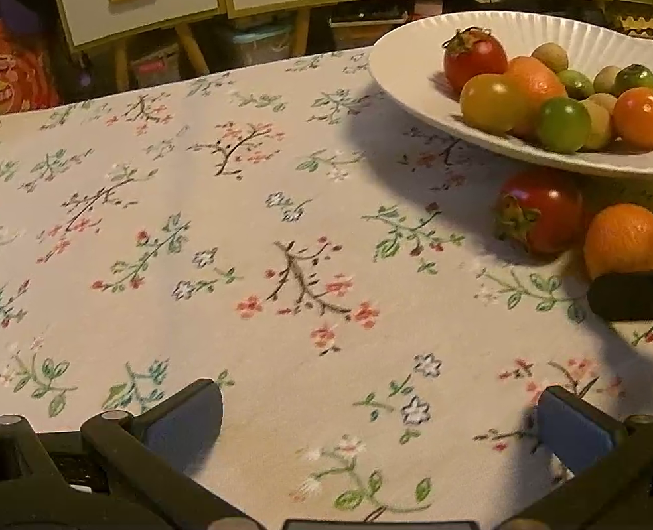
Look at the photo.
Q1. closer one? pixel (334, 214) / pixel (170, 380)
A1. pixel (170, 380)

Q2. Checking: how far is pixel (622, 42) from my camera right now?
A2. 10.7 inches

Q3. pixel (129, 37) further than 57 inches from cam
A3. nope

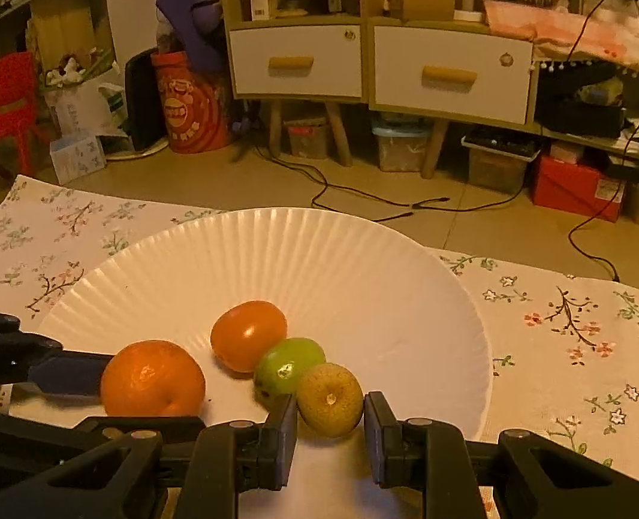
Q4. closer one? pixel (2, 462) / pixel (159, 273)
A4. pixel (2, 462)

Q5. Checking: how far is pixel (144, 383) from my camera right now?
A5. 5.9 inches

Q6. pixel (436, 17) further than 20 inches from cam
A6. yep

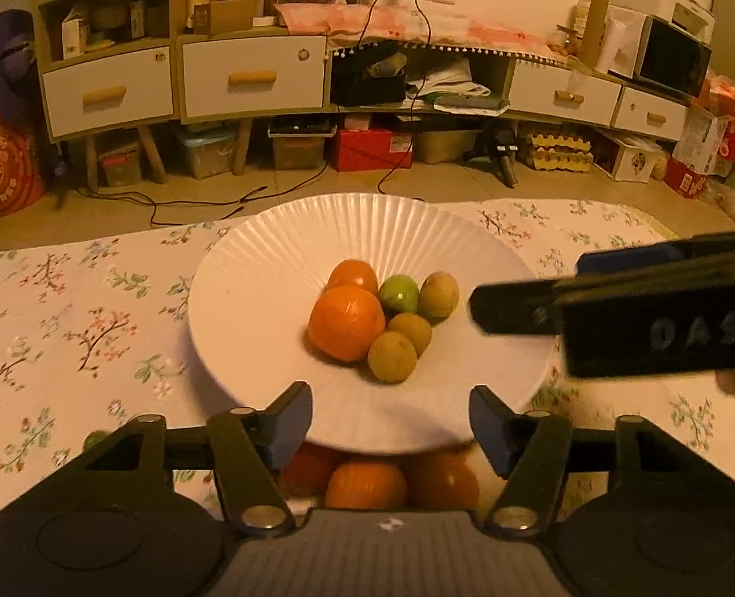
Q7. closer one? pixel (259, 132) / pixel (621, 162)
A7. pixel (259, 132)

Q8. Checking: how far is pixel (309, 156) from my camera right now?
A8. 45.1 inches

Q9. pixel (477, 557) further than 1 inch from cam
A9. yep

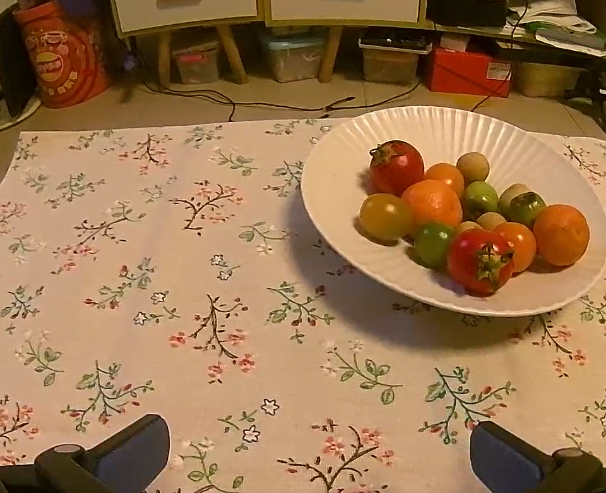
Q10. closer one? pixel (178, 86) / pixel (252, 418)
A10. pixel (252, 418)

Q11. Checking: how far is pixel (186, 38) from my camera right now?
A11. 45.5 inches

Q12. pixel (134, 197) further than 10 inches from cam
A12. yep

